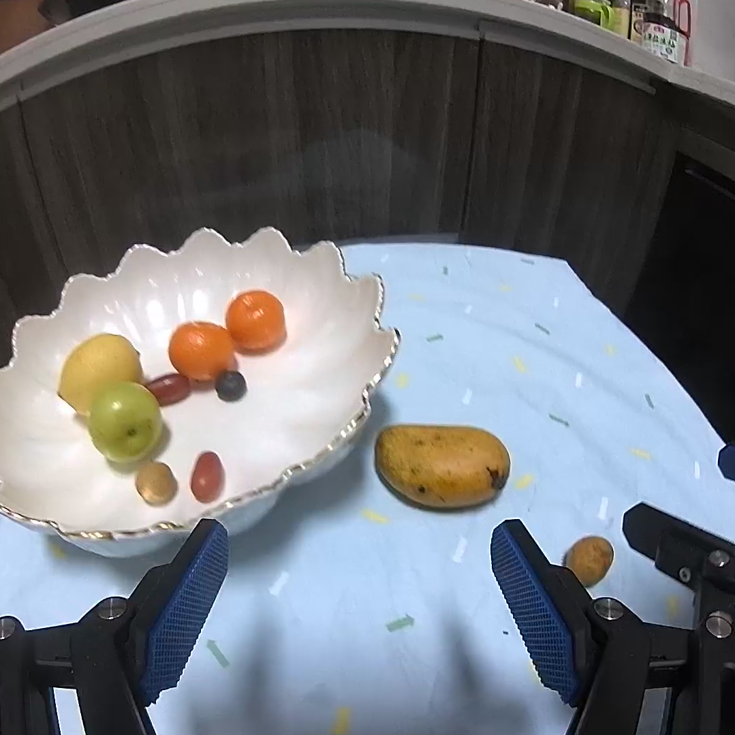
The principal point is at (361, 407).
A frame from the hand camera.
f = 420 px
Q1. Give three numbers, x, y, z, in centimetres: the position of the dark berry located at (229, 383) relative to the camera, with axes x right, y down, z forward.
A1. (-8.6, -2.1, 26.7)

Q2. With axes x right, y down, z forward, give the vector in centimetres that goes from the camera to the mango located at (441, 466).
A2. (4.2, 2.6, 21.0)

